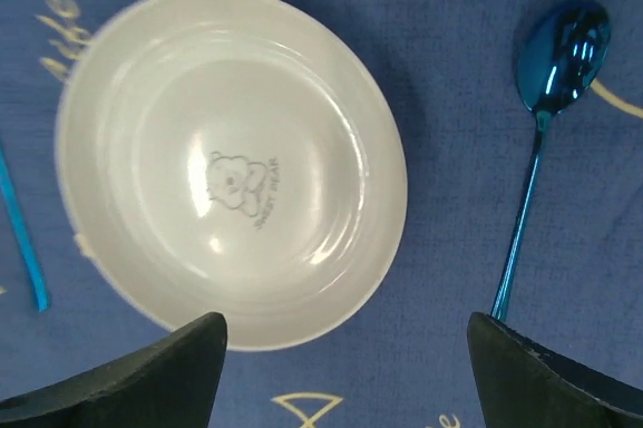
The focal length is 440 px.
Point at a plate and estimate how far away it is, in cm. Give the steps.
Pixel: (229, 153)
Edge pixels: (76, 64), (385, 271)
Span in the image = sqrt((385 - 76)**2 + (271 - 64)**2) = 372 px
Physical span ~ 19.8 cm
Depth = focal length * physical span / span in the image = 440 * 19.8 / 372 = 23.4 cm
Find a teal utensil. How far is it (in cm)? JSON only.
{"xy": [561, 60], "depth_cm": 20.0}
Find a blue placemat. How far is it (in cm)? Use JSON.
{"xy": [615, 281], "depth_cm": 25.0}
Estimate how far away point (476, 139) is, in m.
0.24
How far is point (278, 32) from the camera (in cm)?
21.9
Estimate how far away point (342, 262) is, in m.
0.27
